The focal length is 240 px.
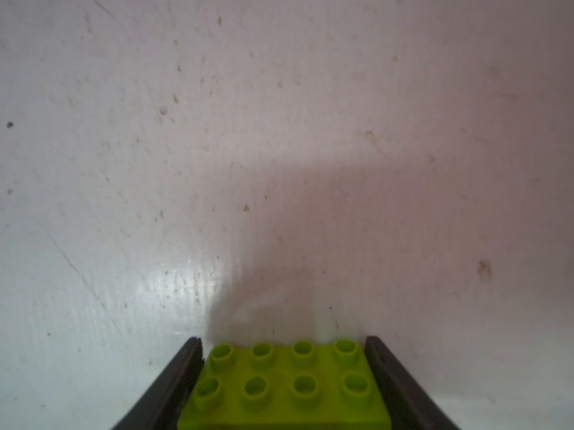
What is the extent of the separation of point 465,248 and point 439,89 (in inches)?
2.15

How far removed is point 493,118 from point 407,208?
3.9cm

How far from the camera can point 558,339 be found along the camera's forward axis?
98mm

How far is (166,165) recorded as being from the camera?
3.50 inches

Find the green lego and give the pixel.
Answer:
(285, 387)

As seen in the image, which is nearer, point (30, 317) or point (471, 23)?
point (471, 23)

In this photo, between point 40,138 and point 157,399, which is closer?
point 157,399

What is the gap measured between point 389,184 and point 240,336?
0.083 metres

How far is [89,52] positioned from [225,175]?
62 millimetres

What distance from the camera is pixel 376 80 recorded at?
0.083 metres

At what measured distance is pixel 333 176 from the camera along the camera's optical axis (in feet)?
0.292

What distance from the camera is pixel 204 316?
0.332 feet

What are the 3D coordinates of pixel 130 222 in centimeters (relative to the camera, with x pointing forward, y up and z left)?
(9.3, -0.3, 6.2)

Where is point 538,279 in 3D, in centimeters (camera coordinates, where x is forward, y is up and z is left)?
(9.4, -2.3, -9.4)

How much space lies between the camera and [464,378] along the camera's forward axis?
0.102 meters

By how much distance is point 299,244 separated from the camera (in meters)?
0.094

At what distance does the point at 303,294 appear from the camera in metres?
0.098
